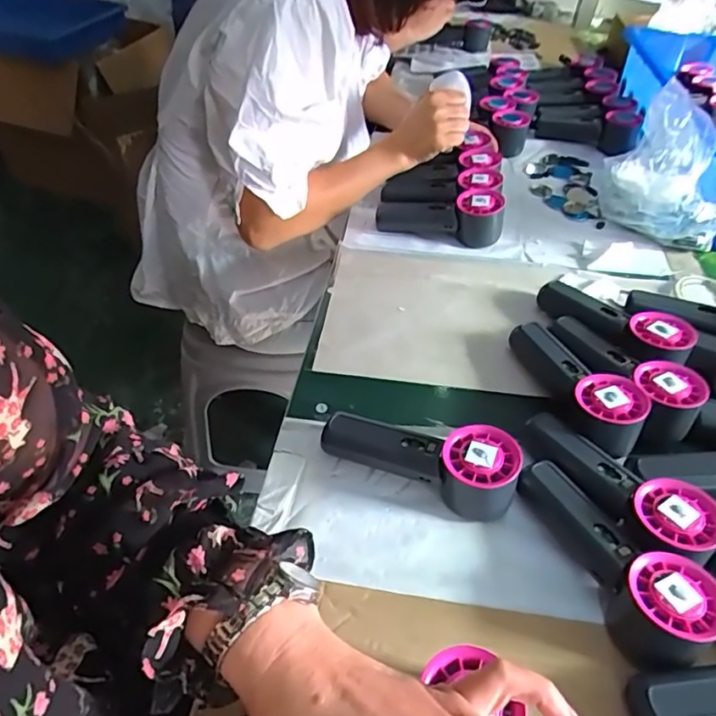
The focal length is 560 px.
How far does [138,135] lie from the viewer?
5.007 feet

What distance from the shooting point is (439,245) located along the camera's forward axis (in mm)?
707

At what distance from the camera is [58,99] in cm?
170.9

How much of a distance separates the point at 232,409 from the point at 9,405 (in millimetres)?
940

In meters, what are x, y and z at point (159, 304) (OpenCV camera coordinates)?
(-0.330, -0.090, 0.930)

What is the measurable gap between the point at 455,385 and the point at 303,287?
0.371 metres

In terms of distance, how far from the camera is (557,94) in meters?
0.992

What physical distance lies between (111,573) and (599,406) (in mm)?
373

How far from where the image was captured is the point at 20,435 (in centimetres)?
27.3

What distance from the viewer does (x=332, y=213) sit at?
73.7cm

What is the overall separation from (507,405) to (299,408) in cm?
19.3

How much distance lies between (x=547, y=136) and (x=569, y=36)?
0.637 metres

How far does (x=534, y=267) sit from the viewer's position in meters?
0.676

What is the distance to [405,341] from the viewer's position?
57.3 cm

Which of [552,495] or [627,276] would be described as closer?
[552,495]

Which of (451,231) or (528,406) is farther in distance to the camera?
(451,231)

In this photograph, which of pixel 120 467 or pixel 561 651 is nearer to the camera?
pixel 120 467

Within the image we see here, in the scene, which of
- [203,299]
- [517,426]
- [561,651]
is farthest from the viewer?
[203,299]

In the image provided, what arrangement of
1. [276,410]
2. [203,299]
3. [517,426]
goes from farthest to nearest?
[276,410], [203,299], [517,426]

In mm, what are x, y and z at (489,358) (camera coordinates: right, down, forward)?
(133, 0, 562)

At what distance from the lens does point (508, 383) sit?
21.28 inches

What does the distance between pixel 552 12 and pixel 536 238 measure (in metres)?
1.092

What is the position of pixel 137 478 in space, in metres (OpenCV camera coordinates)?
(-0.124, 0.067, 0.313)
